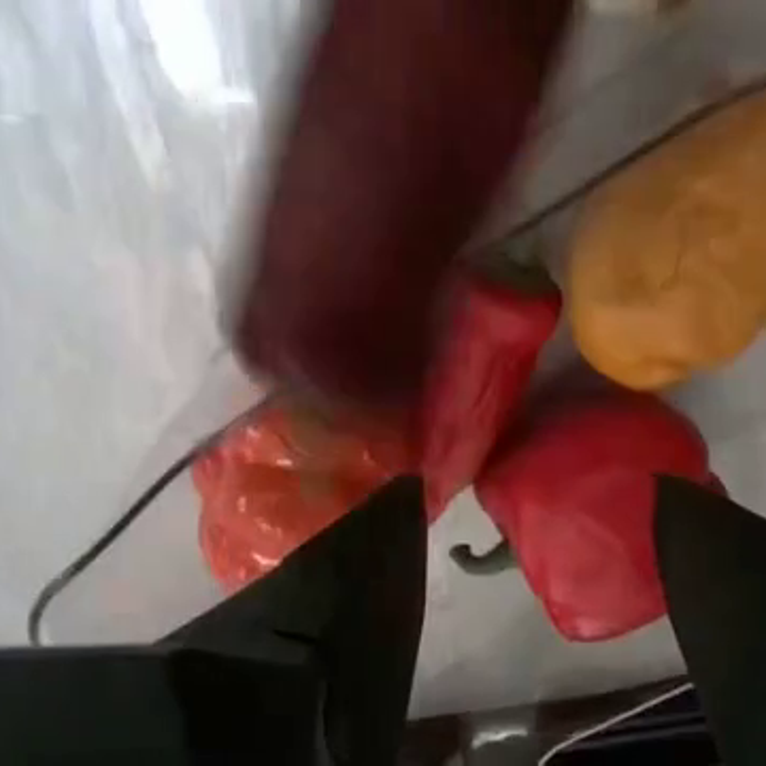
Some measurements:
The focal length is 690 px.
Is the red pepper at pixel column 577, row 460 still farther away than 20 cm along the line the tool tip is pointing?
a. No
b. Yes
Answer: a. No
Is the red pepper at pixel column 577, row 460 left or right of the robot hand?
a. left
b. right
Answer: b. right
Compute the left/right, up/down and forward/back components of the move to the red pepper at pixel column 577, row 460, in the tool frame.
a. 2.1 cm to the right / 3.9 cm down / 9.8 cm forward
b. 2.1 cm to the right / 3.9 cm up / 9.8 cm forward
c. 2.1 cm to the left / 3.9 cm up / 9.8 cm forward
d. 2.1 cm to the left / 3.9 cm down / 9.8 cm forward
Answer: a. 2.1 cm to the right / 3.9 cm down / 9.8 cm forward
